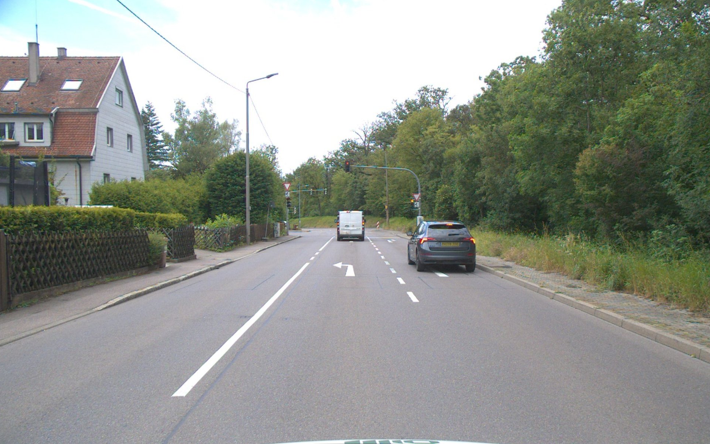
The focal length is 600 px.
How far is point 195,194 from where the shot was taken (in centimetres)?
3870

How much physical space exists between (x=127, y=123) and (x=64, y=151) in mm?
8324

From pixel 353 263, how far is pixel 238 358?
541 inches

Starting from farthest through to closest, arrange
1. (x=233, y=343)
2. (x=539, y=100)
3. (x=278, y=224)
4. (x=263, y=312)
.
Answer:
(x=278, y=224) → (x=539, y=100) → (x=263, y=312) → (x=233, y=343)

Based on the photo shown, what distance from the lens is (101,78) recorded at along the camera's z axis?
40.8 metres

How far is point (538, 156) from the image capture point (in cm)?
2905

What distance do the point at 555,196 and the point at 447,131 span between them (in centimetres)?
4306

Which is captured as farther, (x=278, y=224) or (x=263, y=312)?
(x=278, y=224)

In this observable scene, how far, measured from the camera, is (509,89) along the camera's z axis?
122 ft

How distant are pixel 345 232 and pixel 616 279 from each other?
1115 inches

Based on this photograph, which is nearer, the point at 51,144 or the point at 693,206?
the point at 693,206

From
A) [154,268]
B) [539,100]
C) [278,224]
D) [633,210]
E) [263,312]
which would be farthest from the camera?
[278,224]

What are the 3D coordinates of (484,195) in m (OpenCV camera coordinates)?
(10.99, -2.17, 50.81)

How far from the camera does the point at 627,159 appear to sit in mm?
21664

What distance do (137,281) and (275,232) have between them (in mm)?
31014

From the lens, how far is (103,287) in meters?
13.5

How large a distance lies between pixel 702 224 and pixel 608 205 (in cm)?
382

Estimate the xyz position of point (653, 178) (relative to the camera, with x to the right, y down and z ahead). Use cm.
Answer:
(1140, -157, 2271)

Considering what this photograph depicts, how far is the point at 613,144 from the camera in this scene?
22.3 meters

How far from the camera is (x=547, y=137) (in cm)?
2767

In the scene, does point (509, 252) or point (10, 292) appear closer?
point (10, 292)

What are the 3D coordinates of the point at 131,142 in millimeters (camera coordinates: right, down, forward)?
(-16946, -5763, 45516)

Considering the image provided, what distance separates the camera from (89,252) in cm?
1402
